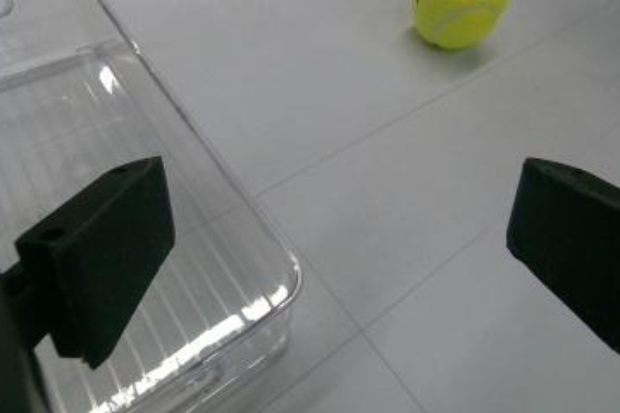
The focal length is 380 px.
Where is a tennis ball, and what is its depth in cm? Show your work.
Position in the image: (455, 21)
Endpoints: (415, 24), (493, 24)
Span in the image = 493 − 415 = 78 px
True span ≈ 5.5 cm
Depth = focal length × true span / span in the image = 380 × 5.5 / 78 = 26.8 cm
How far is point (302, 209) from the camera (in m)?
0.21
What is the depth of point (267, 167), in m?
0.22
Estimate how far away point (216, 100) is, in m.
0.25
